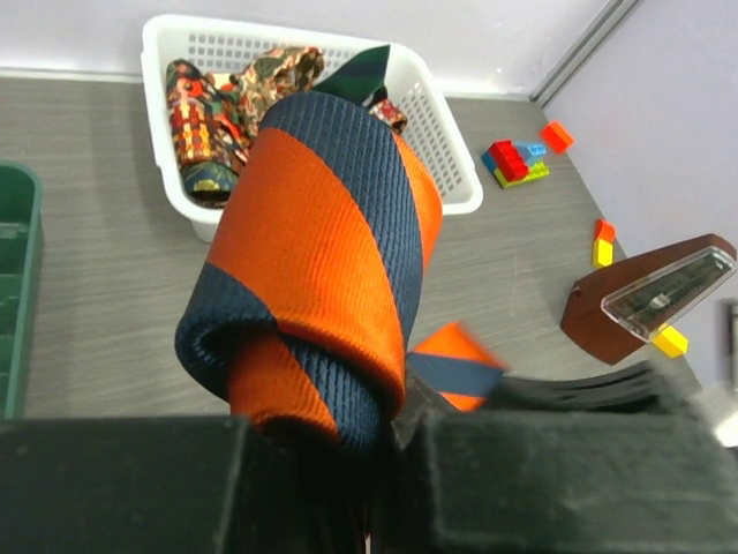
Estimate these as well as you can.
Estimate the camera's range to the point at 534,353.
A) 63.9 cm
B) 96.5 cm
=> A
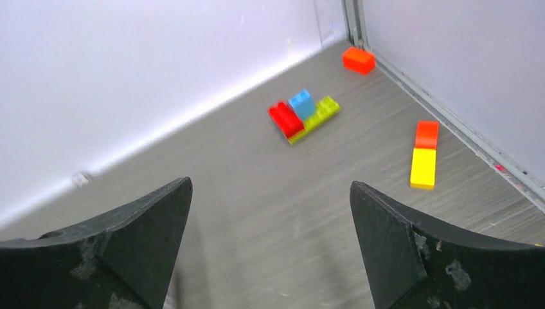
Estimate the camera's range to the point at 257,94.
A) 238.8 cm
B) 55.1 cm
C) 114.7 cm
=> B
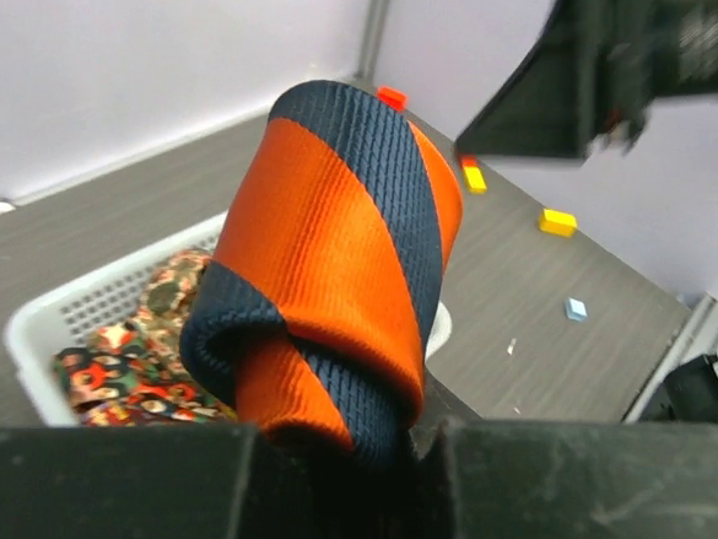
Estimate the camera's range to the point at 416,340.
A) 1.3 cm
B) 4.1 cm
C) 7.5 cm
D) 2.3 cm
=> C
